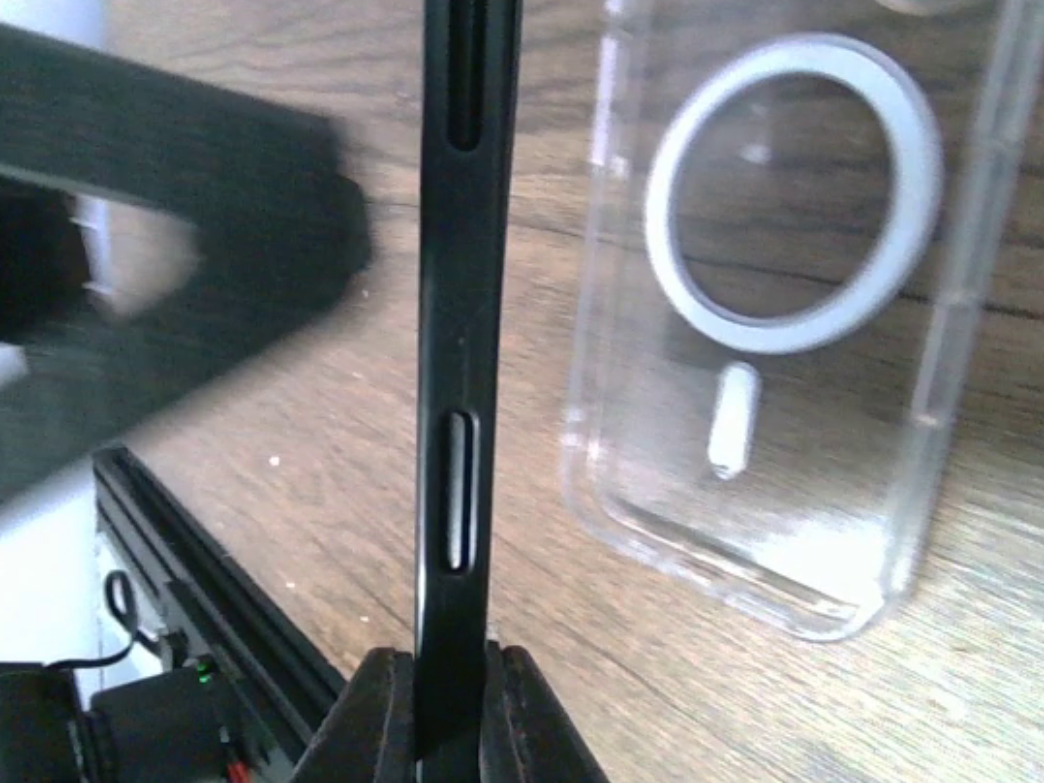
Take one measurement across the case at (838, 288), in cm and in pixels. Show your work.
Real size ~ 8.1 cm
Edge pixels: (585, 263), (980, 302)
Apparent size = sqrt((980 - 585)**2 + (302 - 263)**2) = 397 px
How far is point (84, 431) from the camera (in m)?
0.056
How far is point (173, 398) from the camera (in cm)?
5.7
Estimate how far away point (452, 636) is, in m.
0.078
